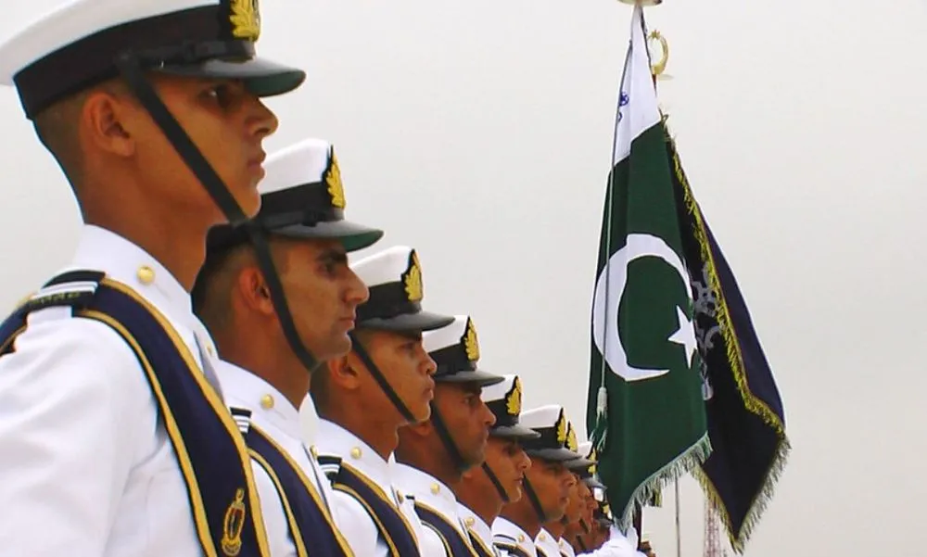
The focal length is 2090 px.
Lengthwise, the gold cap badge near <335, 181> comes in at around seven centimetres.
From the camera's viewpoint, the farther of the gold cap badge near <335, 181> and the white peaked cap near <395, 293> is the white peaked cap.
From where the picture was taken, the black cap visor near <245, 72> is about one hundred eighty-one centimetres away.
